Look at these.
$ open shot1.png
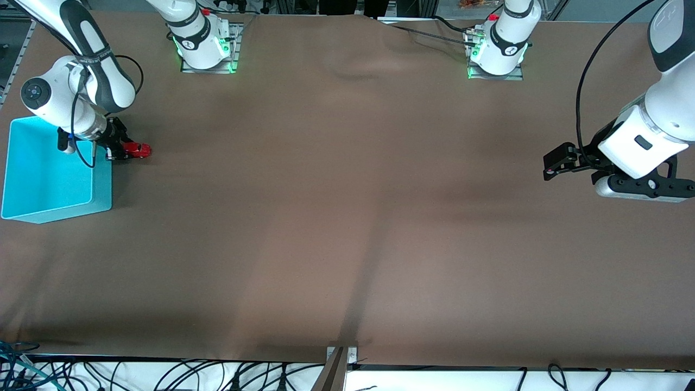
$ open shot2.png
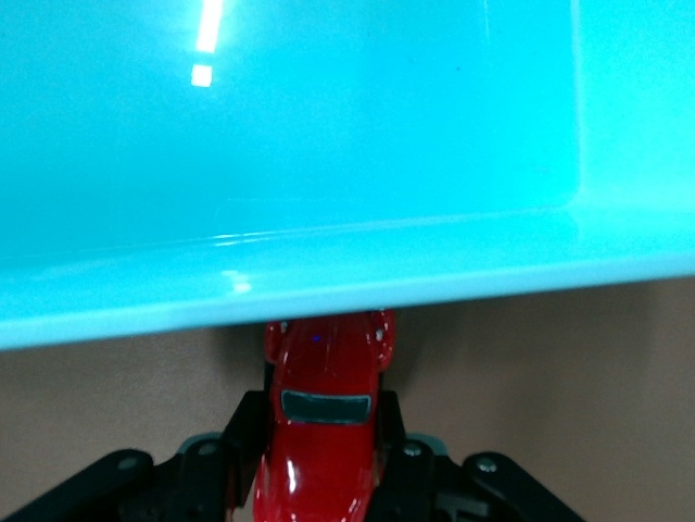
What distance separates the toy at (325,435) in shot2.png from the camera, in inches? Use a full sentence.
Relative to the camera, the toy at (325,435) in shot2.png sits at a depth of 5in.
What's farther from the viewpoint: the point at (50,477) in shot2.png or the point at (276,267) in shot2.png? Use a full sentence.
Between the point at (50,477) in shot2.png and the point at (276,267) in shot2.png, the more distant from the lens is the point at (50,477) in shot2.png.
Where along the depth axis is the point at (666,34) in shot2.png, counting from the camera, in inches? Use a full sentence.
As far as I can tell, the point at (666,34) in shot2.png is 6in from the camera.
